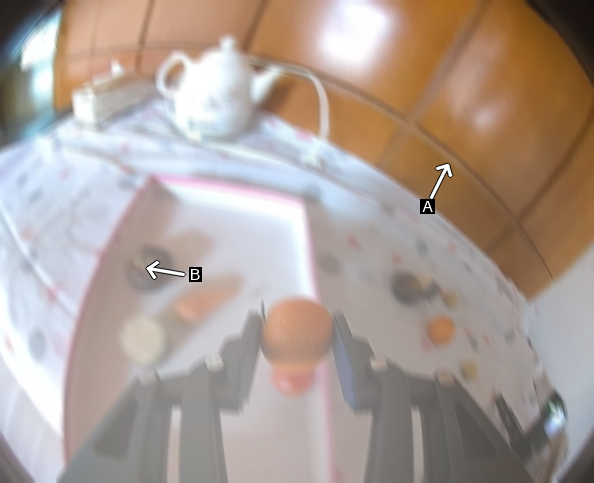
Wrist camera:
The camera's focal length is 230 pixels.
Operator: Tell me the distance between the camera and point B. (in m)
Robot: Relative to the camera, point B sits at a depth of 0.153 m.
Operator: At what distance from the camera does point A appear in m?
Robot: The distance from the camera to point A comes out to 0.372 m.
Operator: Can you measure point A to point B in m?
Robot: The vector from point A to point B has a length of 0.529 m.
